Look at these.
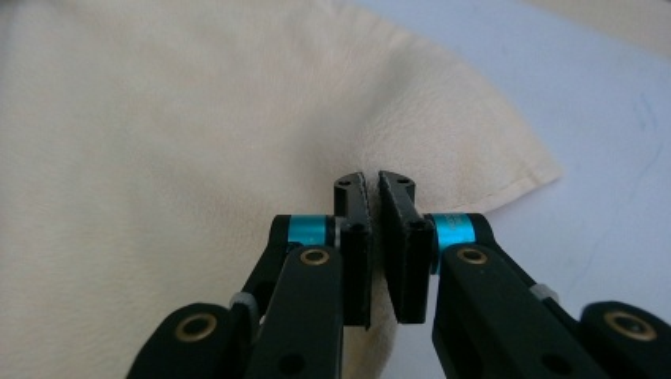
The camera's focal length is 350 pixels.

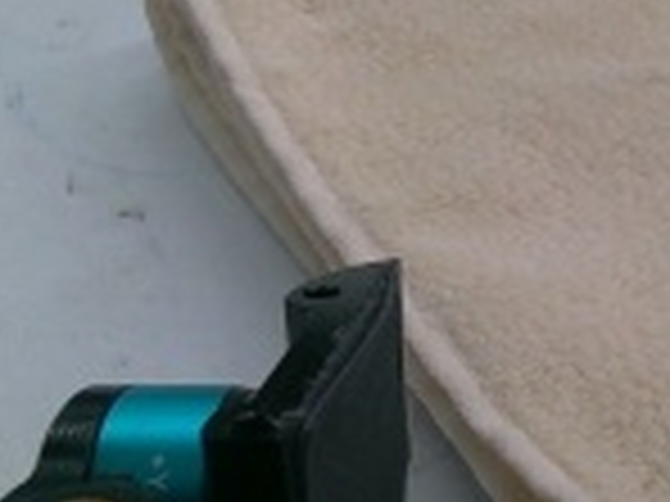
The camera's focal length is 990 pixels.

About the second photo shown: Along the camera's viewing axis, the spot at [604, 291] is 6 inches out.
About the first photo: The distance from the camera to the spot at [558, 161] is 6 inches.
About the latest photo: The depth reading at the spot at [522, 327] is 6 inches.
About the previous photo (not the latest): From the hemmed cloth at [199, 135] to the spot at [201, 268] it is 3 inches.
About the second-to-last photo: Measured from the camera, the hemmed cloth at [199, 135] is 7 inches away.
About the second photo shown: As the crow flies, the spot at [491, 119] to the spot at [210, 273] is 2 inches.
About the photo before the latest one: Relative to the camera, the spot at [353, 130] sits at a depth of 6 inches.
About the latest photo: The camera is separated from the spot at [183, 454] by 3 inches.
